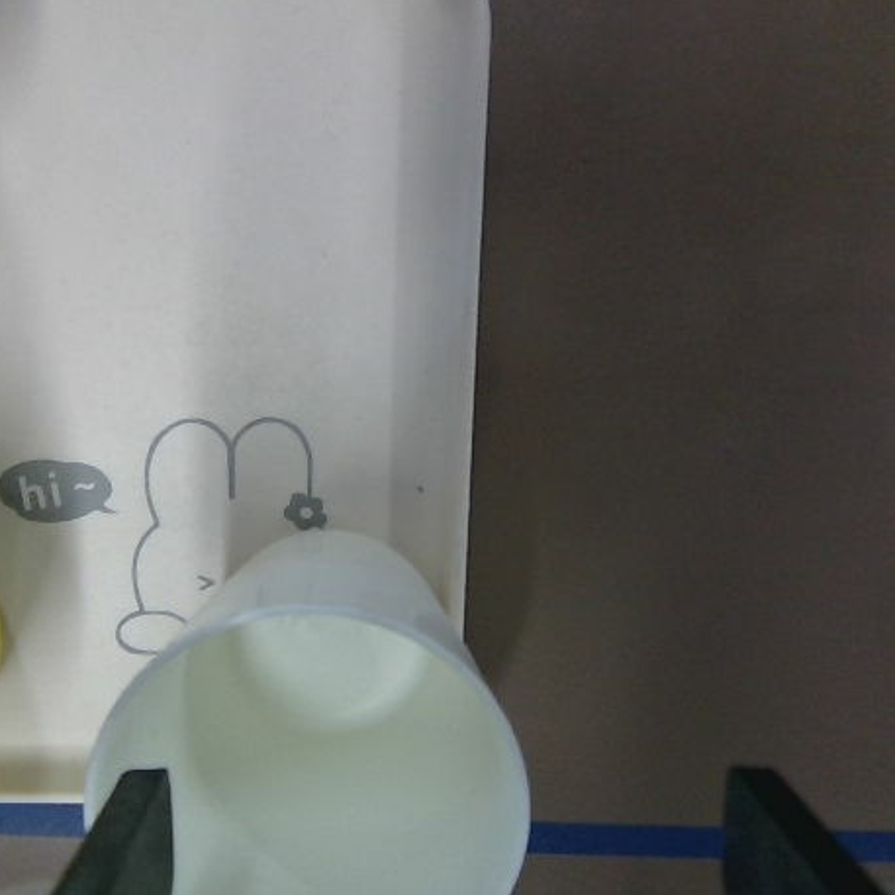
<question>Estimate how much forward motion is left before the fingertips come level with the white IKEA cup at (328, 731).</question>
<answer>Around 8.1 cm forward.</answer>
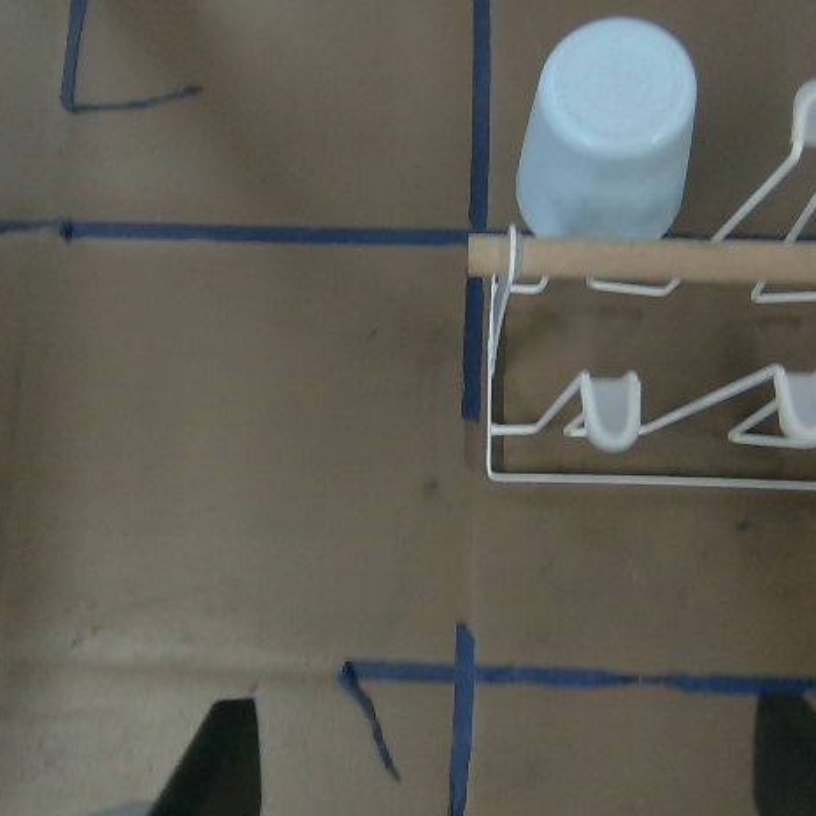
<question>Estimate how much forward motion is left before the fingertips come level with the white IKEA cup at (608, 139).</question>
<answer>Around 16.0 cm forward.</answer>
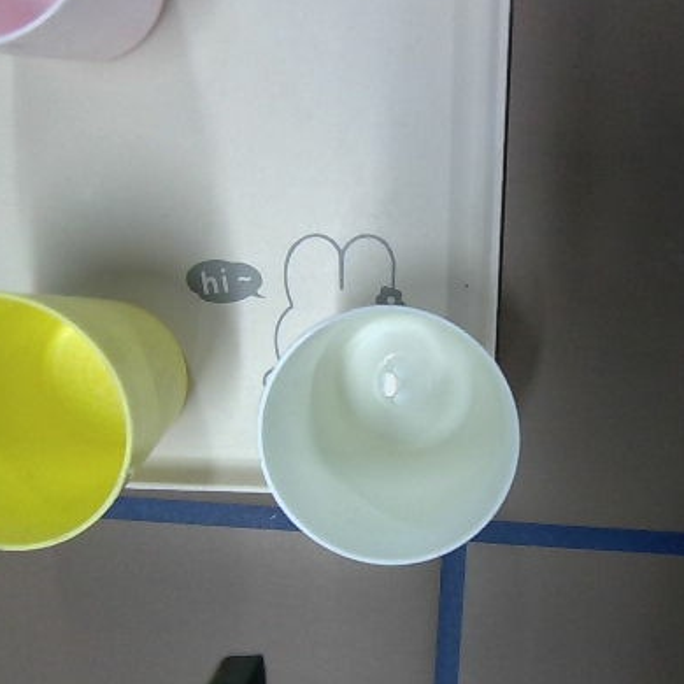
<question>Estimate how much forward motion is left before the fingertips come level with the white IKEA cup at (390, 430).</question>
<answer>Around 16.5 cm forward.</answer>
